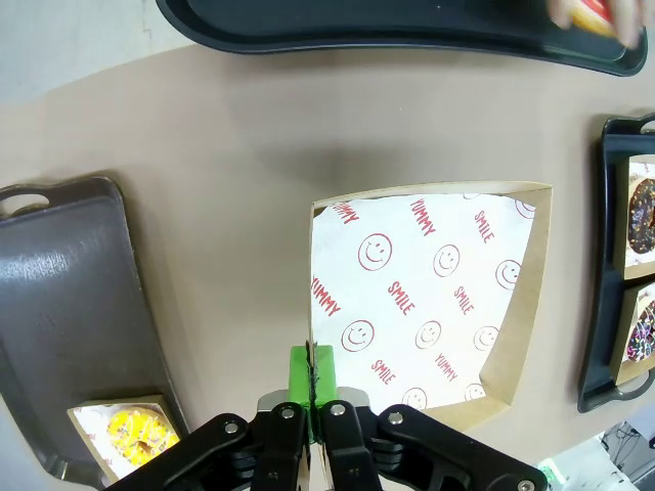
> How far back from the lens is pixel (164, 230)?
33 cm
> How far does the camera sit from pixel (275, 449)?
8 cm
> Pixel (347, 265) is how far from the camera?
16 cm
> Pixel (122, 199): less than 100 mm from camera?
no
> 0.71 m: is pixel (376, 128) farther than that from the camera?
no
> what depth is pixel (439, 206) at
16 cm
